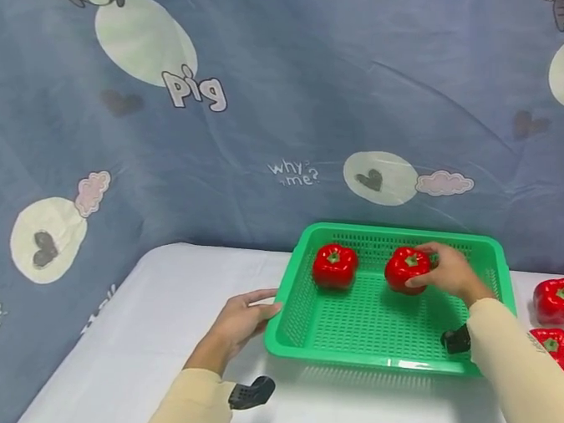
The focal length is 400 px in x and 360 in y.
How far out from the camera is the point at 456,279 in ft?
1.673

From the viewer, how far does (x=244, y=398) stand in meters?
0.487

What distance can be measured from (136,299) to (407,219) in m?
0.490

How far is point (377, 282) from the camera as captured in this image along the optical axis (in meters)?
0.725

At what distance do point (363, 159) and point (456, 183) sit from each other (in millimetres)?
156

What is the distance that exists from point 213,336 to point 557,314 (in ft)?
1.644

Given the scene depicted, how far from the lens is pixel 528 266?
689 millimetres

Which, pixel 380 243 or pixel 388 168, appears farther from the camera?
pixel 380 243

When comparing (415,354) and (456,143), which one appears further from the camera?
(415,354)

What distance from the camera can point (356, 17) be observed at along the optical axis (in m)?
0.460

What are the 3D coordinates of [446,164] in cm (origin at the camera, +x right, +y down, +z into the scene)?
(24.8, -8.0, 57.8)

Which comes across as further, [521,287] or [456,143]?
[521,287]

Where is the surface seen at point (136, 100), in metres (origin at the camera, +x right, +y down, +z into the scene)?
(-0.211, -0.188, 0.688)

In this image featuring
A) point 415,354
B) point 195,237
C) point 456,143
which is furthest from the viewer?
point 195,237

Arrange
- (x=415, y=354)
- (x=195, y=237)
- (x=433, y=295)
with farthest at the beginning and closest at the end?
(x=195, y=237) → (x=433, y=295) → (x=415, y=354)

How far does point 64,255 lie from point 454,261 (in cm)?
55.5

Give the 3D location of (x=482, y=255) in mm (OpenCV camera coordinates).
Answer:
(332, 86, 629)

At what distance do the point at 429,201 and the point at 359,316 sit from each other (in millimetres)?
246

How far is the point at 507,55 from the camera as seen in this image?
454mm

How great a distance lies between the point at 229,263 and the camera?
0.832 meters

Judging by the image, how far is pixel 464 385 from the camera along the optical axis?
0.561 meters

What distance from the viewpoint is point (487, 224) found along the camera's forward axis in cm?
64.3

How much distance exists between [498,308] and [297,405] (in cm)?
32.7
